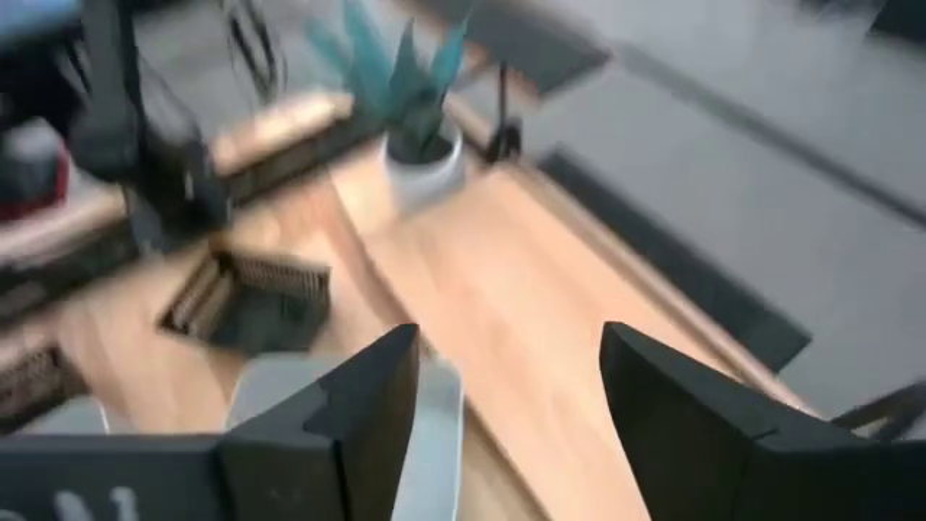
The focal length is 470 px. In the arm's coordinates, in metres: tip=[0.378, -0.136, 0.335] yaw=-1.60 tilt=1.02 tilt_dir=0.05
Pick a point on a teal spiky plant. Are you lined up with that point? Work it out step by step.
Teal spiky plant: pixel (400, 93)
Going straight down, the gripper lands: below the picture
Error right in the picture ≈ -0.100 m
Error up in the picture ≈ 0.381 m
Picture right, in the arm's axes = (cos(yaw), sin(yaw)) = (cos(-1.60), sin(-1.60)) = (-0.029, -1.000)
Picture up, in the arm's axes = (-sin(yaw), cos(yaw)) = (1.000, -0.029)
Move = error right × picture right + error up × picture up = -0.100 × (-0.029, -1.000) + 0.381 × (1.000, -0.029) = (0.384, 0.089) m
Goal = tip + move = (0.378, -0.136) + (0.384, 0.089) = (0.762, -0.047) m
Distance to move = √(0.384² + 0.089²) = 0.394 m
Lined up (within 0.02 m)? 0.394 ≥ 0.02, so no
